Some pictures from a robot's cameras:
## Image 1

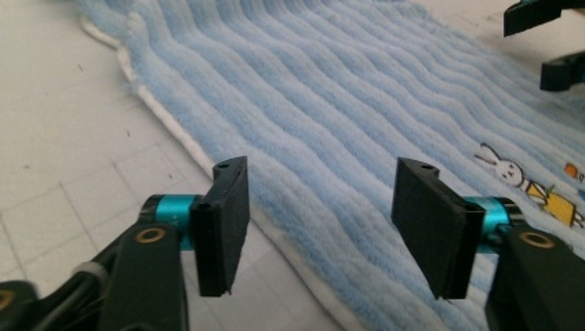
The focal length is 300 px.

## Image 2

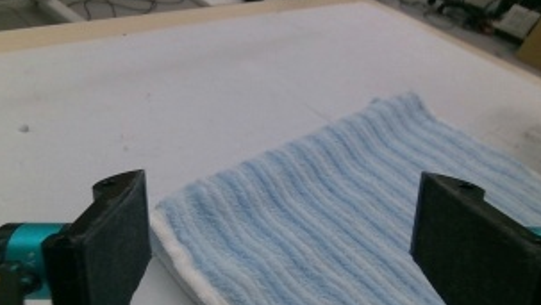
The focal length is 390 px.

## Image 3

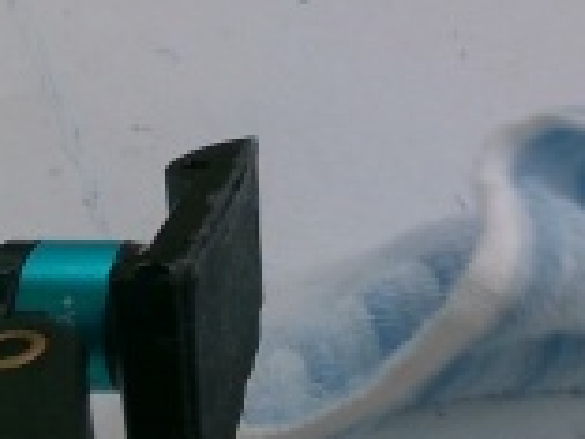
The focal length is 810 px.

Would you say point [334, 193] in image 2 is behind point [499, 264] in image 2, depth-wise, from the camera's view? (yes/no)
yes
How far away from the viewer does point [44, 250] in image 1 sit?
10.0 centimetres
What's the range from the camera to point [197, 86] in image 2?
29.8 centimetres
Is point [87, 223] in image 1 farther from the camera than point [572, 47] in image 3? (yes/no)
no
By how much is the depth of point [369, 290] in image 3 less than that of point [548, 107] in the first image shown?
4.5 centimetres
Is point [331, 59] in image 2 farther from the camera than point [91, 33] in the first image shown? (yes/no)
yes
